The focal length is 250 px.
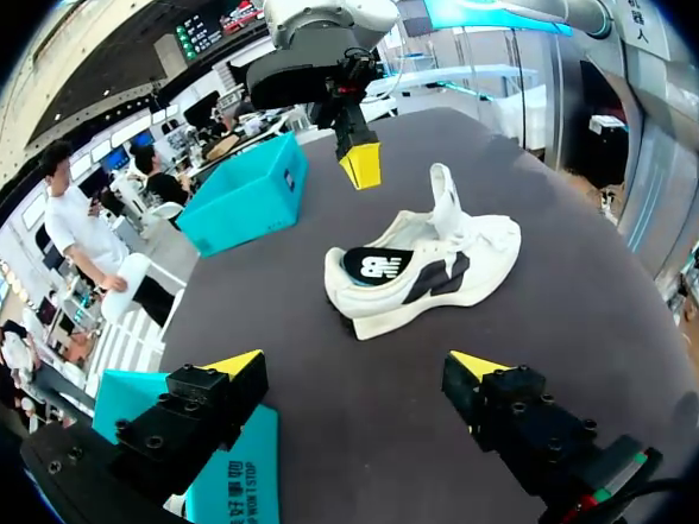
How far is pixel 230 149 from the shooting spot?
1908 mm

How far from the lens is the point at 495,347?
258mm

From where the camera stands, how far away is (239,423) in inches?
2.71

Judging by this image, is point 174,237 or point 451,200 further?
point 174,237

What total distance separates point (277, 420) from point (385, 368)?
15.9cm

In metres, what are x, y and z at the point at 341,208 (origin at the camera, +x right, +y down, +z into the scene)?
(-0.018, -0.121, 0.560)

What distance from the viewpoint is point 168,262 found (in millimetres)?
2626

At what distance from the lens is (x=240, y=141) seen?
1.959m

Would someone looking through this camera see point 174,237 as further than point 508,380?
Yes

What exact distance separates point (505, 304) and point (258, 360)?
12.37 inches

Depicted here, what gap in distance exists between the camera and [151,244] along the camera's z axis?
342.8 centimetres

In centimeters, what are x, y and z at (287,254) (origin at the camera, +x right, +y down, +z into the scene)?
(-12.9, -1.5, 50.8)

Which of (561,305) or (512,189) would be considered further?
(512,189)

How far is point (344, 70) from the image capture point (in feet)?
0.539

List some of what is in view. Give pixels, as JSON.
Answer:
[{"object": "tongue", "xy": [442, 196]}]

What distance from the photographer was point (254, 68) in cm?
16.1

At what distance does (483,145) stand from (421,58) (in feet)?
18.827

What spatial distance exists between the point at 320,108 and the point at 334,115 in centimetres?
2.0
